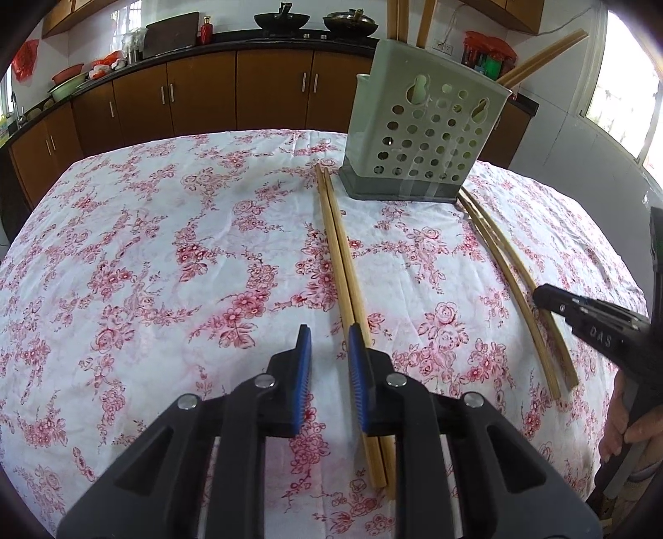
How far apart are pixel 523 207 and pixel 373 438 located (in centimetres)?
39.1

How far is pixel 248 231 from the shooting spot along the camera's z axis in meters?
0.182

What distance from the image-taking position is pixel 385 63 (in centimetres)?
13.0

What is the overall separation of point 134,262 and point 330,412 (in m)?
0.168

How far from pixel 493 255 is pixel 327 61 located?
4.215 ft

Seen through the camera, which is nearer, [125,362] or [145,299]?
[125,362]

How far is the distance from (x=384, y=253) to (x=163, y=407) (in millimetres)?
177

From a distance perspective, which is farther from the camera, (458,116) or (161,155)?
(161,155)

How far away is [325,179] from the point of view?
235mm

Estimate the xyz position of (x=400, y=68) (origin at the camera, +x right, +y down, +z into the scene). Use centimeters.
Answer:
(4.9, -14.1, 13.1)

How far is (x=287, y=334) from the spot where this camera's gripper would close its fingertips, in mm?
24

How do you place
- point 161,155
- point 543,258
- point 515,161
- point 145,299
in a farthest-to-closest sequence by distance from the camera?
point 515,161
point 161,155
point 543,258
point 145,299

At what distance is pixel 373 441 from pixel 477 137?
0.257 m

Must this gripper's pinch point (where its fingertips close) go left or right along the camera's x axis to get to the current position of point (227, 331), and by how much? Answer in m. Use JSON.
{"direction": "left", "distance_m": 0.057}

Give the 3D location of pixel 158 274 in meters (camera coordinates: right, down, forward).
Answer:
(-0.117, 0.003, 0.146)

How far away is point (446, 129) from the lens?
0.180 metres

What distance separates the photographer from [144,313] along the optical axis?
0.126 meters

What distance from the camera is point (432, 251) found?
0.646 feet

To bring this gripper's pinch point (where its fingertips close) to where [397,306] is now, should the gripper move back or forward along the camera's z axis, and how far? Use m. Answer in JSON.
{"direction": "forward", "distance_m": 0.029}

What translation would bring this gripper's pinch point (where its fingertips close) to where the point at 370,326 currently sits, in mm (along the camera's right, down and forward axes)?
(24, -2, 17)

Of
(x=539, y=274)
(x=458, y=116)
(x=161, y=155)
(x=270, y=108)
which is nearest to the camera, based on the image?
(x=458, y=116)

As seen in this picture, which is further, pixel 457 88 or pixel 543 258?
pixel 543 258

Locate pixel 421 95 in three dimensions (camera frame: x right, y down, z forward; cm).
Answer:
(7.0, -13.3, 15.1)

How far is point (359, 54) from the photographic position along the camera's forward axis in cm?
93.5

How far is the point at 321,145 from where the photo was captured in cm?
29.5

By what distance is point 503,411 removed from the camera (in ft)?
0.380

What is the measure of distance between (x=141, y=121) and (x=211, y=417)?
5.389ft
